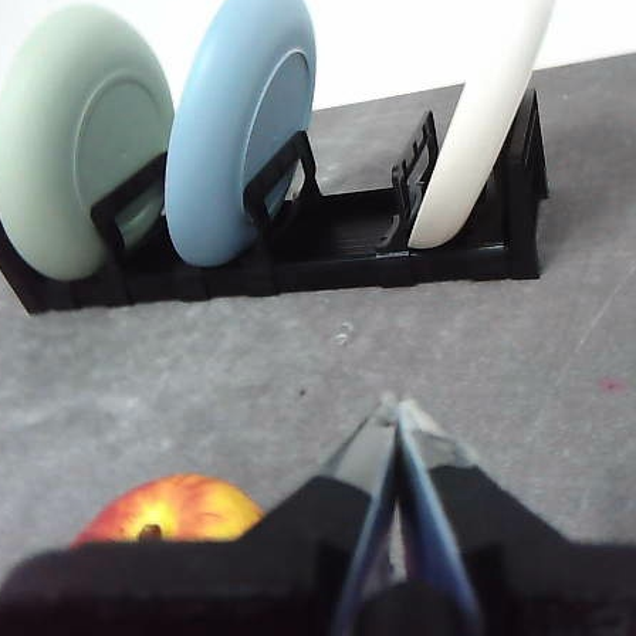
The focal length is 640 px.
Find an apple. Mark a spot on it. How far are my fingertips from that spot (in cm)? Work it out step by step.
Where the fingertips would meet: at (398, 416), depth ≈ 13.4 cm
Apple: at (168, 513), depth ≈ 21.3 cm
Forward = object depth - fingertip depth = 21.3 - 13.4 = 7.9 cm
Right of the fingertips ≈ -7.6 cm
Down from the fingertips ≈ 4.7 cm
Straight-line distance = √(forward² + right² + down²) = √(7.9² + (-7.6)² + 4.7²) = 11.9 cm
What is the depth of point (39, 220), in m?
0.408
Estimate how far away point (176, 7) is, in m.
0.767
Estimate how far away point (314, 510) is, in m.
0.086
